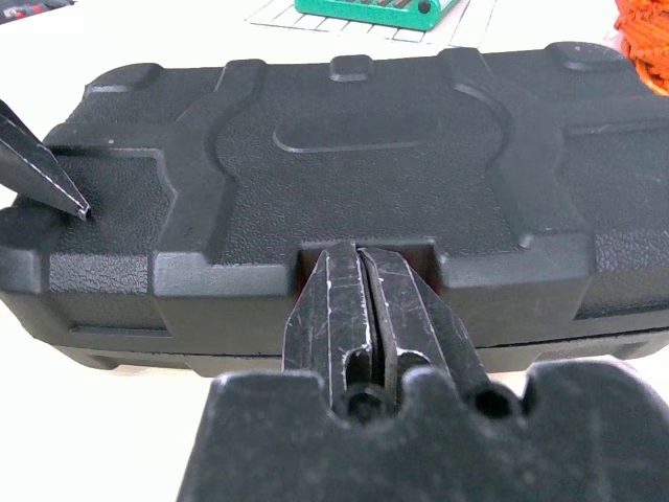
Operator: Tell me the distance from the viewpoint to pixel (339, 145). Measure in m.
Robot: 0.142 m
Operator: Give me the depth of pixel (445, 194). Measure in m.
Robot: 0.122 m
Operator: How far is pixel (539, 313) to pixel (445, 194), in m?
Robot: 0.043 m
Operator: Does the gap between the lens and pixel (417, 28) exceed 0.8 m? (Y/N)
Robot: N
